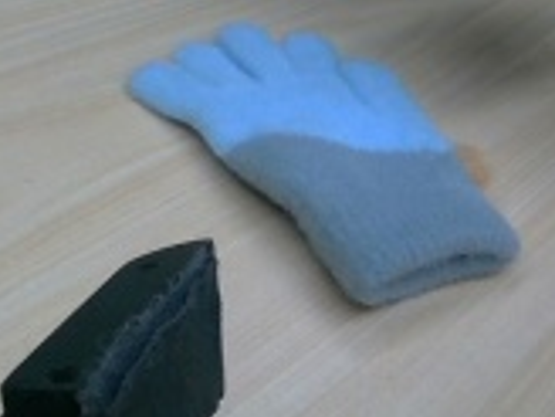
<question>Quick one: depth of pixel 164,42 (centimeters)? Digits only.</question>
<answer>27.8</answer>
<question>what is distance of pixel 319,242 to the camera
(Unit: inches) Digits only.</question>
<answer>7.6</answer>
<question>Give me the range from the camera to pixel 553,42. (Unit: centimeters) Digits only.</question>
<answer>31.3</answer>
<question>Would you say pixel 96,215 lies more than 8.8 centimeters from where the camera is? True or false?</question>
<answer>True</answer>
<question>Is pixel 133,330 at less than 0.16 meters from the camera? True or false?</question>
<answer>True</answer>
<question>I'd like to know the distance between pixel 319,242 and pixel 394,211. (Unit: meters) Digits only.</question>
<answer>0.021</answer>
